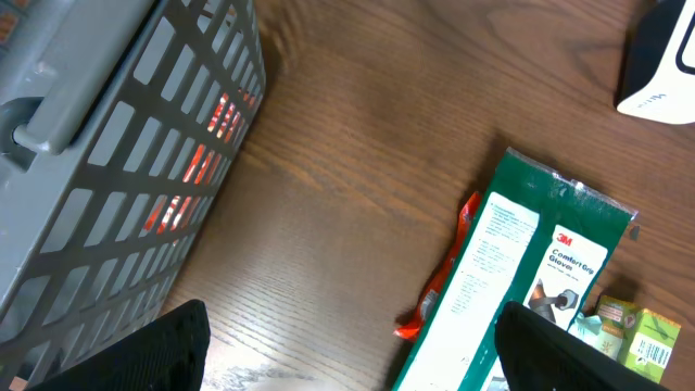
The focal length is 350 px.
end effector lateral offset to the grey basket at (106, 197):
left: 10.1 cm
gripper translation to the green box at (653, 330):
right: 27.8 cm, then down: 18.0 cm, then forward: 16.3 cm
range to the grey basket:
14.7 cm
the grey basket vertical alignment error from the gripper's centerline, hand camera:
up: 0.7 cm
